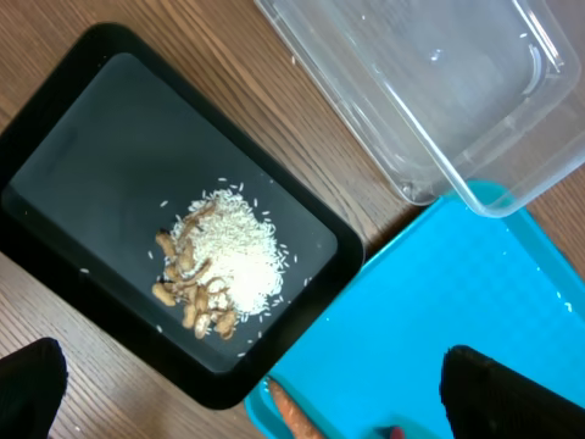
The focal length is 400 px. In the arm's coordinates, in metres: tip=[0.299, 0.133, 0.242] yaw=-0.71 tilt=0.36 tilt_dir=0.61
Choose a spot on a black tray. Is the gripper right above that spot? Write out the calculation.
Black tray: pixel (116, 144)
Where the gripper would land: (228, 229)
Error right in the image ≈ -0.092 m
Error up in the image ≈ 0.070 m
Image right, in the arm's axes = (cos(yaw), sin(yaw)) = (cos(-0.71), sin(-0.71)) = (0.758, -0.652)
Image up, in the arm's axes = (-sin(yaw), cos(yaw)) = (0.652, 0.758)
Move = error right × image right + error up × image up = -0.092 × (0.758, -0.652) + 0.070 × (0.652, 0.758) = (-0.024, 0.113) m
Goal = tip + move = (0.299, 0.133) + (-0.024, 0.113) = (0.275, 0.246) m
Length of the move = √((-0.024)² + 0.113²) = 0.116 m
Lined up (within 0.02 m)? 0.116 ≥ 0.02, so no
